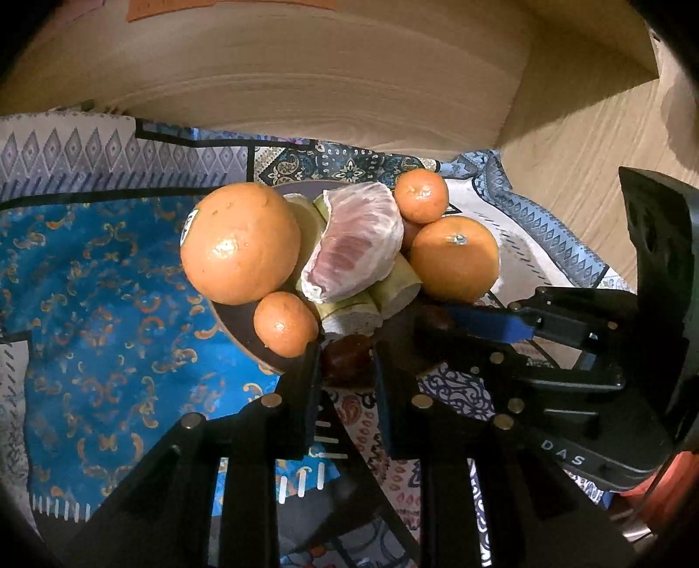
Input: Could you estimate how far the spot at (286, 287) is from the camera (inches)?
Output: About 5.6 in.
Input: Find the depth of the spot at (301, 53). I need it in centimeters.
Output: About 19.0 cm.
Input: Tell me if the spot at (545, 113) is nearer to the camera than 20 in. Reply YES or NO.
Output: YES.
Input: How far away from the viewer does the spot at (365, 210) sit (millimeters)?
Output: About 152 mm.
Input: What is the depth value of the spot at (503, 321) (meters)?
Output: About 0.126 m.
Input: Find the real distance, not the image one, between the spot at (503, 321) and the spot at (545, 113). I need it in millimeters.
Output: About 372 mm.
